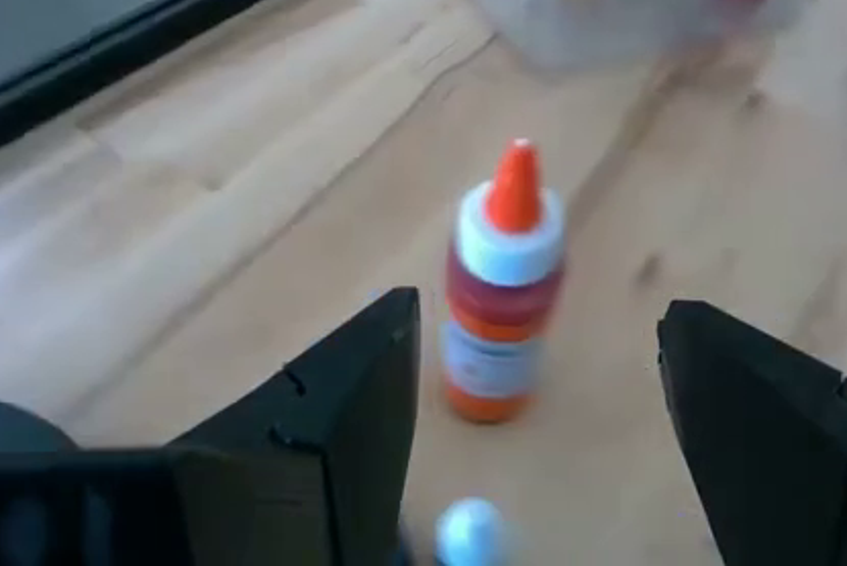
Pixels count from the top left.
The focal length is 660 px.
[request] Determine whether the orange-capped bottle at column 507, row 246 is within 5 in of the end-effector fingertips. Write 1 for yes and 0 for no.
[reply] 1
